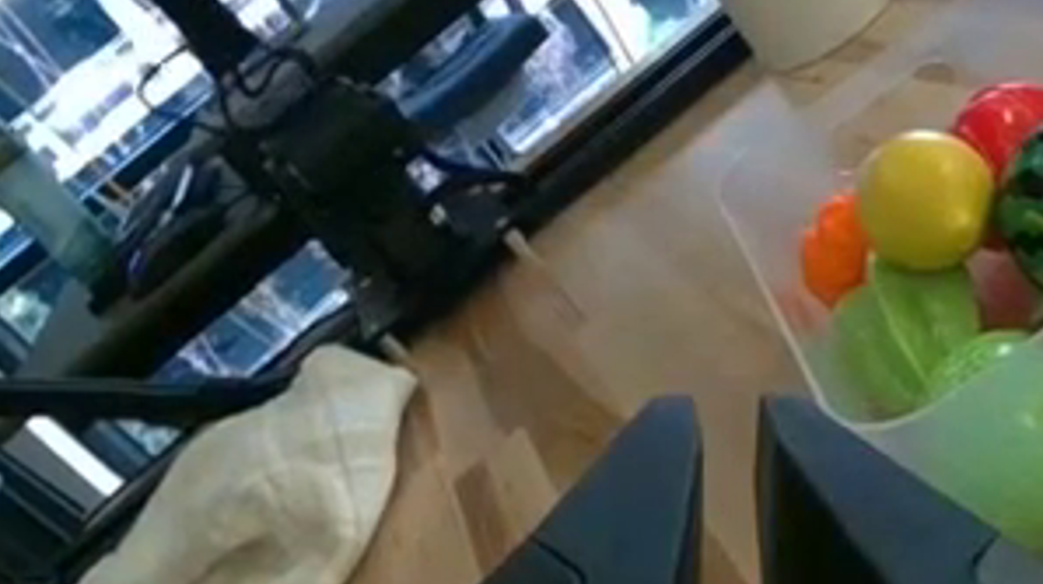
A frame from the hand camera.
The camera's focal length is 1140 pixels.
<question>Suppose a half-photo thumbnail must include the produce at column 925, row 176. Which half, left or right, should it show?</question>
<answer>right</answer>
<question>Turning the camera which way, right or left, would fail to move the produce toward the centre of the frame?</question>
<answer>left</answer>
